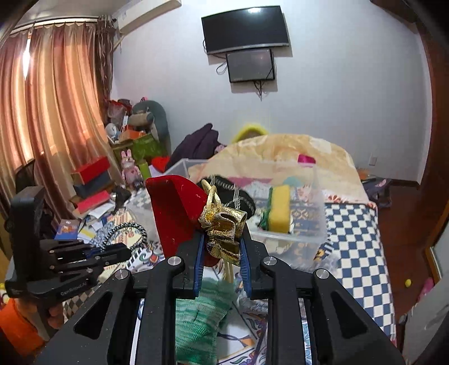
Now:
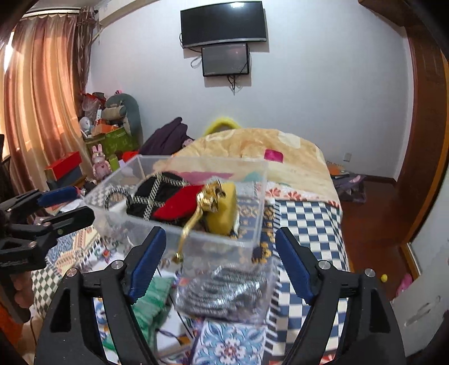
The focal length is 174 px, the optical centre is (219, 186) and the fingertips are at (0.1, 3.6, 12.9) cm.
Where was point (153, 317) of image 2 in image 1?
[219, 321]
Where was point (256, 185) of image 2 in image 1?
[297, 189]
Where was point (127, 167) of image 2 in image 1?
[174, 170]
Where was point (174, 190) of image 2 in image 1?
[228, 194]
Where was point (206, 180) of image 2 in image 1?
[248, 185]
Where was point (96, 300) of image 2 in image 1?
[141, 302]
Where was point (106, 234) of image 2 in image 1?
[152, 239]
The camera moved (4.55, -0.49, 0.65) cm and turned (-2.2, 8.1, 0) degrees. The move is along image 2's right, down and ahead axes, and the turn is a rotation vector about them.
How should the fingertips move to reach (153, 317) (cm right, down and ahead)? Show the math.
In image 1: (219, 321)
Lens distortion: too large to triangulate
Depth by eye ≈ 12.2 cm
Right of the camera ≈ -6.3 cm
Down from the camera ≈ 12.5 cm
Offset = (right, down, depth) - fingertips = (-6.3, 12.5, 12.2) - (0.1, 3.6, 12.9) = (-6.4, 8.9, -0.7) cm
Would the fingertips close on that exact spot? no
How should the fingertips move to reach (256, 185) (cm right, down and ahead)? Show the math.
In image 1: (297, 189)
Lens distortion: too large to triangulate
Depth by eye ≈ 28.7 cm
Right of the camera = (x - centre x) * depth / focal length = (256 - 219) * 28.7 / 174 = 6.1 cm
Down from the camera = (y - centre y) * depth / focal length = (185 - 186) * 28.7 / 174 = -0.2 cm
Offset = (right, down, depth) - fingertips = (6.1, -0.2, 28.7) - (0.1, 3.6, 12.9) = (6.0, -3.8, 15.8) cm
Would the fingertips close on that exact spot? no
